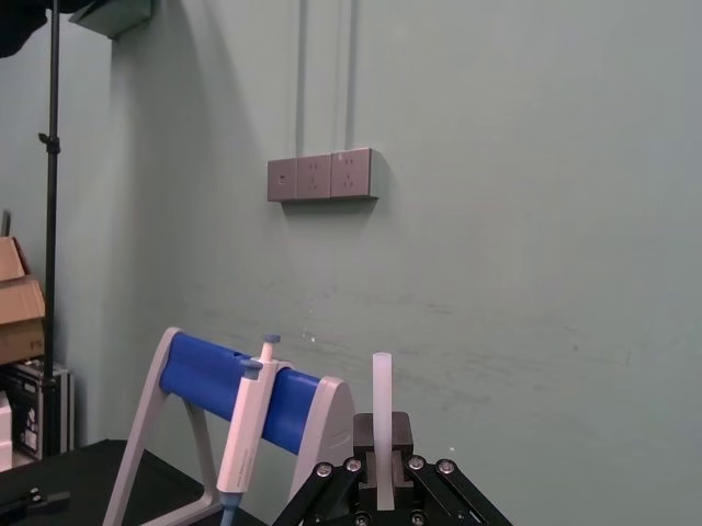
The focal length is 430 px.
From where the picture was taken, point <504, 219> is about 673 mm away.
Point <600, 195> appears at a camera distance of 596 mm.
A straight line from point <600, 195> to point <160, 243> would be 1101 mm long.
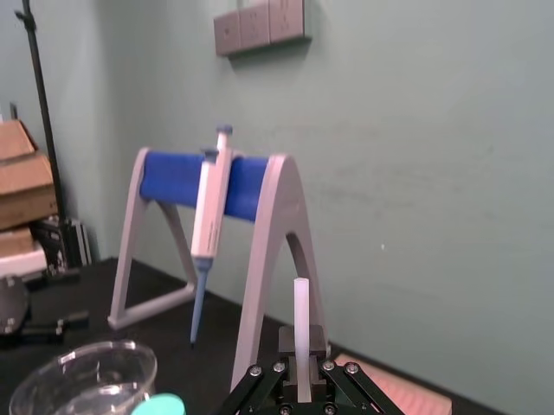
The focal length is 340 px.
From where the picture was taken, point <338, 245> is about 771 mm away.
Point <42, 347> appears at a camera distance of 486 mm.
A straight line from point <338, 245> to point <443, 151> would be 295 mm long.
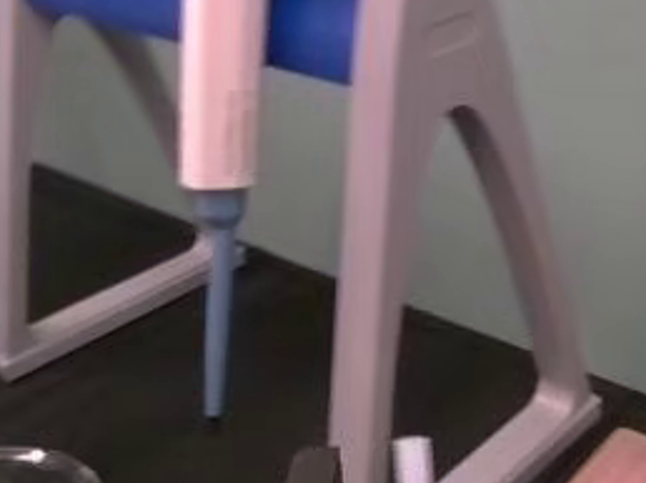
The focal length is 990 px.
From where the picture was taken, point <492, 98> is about 370 mm away.
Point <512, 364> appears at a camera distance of 537 mm.
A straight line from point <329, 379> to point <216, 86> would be 224 mm long.
